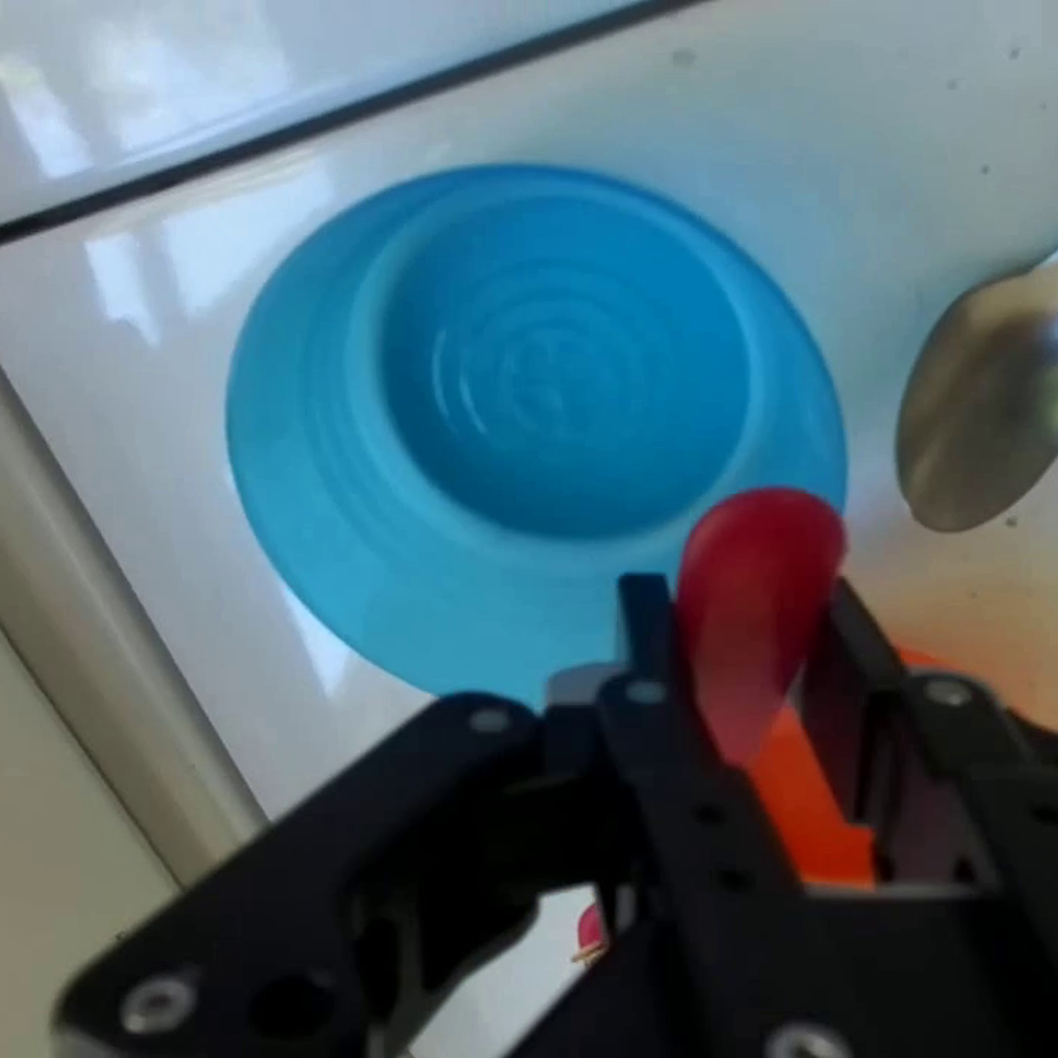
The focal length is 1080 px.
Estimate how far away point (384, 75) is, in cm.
21.7
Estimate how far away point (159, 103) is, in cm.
22.9
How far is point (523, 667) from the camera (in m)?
0.245
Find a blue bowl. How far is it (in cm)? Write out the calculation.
Location: (528, 372)
Edge pixels: (276, 569), (744, 256)
Size in the image = √((744 - 276)² + (569 - 256)²) = 563 px
Real size ≈ 11.7 cm
Depth = focal length · real size / size in the image = 1080 · 11.7 / 563 = 22.4 cm
